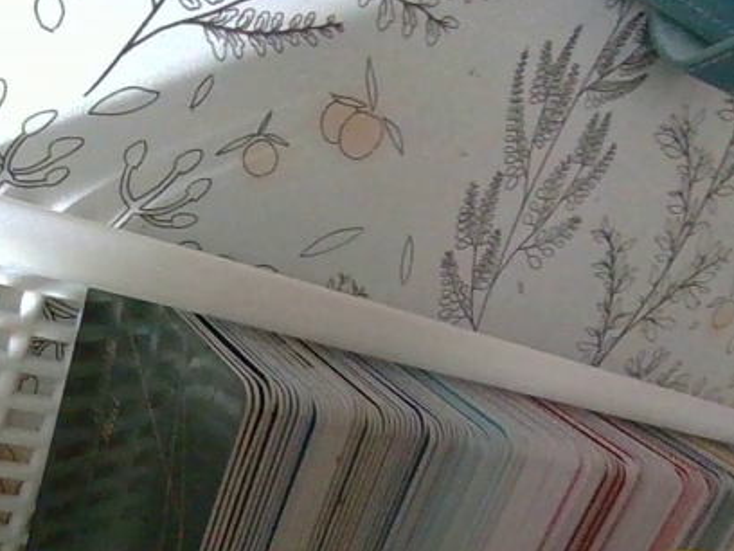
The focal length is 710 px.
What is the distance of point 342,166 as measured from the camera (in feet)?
0.456

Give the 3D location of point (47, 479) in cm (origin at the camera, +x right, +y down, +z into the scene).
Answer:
(-6.2, 3.9, 13.1)

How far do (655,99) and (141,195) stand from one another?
118 millimetres

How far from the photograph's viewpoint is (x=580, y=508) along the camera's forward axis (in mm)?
117

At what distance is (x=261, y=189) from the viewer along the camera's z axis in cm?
13.3

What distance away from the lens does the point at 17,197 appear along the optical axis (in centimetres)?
11.5

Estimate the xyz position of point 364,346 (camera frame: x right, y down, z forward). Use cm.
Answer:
(0.0, 1.1, 10.5)

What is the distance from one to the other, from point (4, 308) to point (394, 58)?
84mm

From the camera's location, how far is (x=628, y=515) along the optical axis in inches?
4.88

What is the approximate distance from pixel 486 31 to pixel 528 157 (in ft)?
0.096

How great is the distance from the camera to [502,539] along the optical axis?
11.0 cm

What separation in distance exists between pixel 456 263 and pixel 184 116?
0.068m

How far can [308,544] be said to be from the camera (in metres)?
0.091

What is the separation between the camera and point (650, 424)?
0.143 meters

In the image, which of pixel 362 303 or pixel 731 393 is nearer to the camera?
pixel 362 303

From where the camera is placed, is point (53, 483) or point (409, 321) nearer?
point (409, 321)

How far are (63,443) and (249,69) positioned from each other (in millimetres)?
76

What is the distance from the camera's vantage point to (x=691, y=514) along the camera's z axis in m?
0.133

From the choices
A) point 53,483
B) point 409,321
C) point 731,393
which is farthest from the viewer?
point 731,393

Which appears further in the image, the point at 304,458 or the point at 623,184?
the point at 623,184

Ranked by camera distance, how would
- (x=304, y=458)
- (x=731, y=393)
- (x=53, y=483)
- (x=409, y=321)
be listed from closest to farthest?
(x=304, y=458), (x=409, y=321), (x=53, y=483), (x=731, y=393)

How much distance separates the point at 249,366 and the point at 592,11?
11.2 cm

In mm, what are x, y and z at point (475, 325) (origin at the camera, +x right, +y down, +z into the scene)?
(26, 12, 168)
